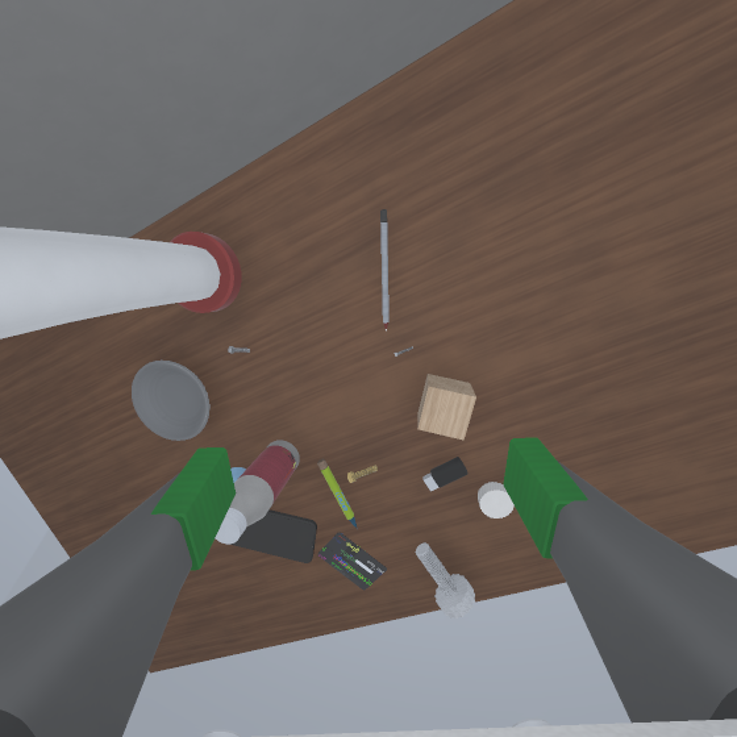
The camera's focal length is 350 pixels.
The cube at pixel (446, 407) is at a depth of 35.9 cm.
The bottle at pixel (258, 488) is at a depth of 35.9 cm.
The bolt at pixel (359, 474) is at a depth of 43.9 cm.
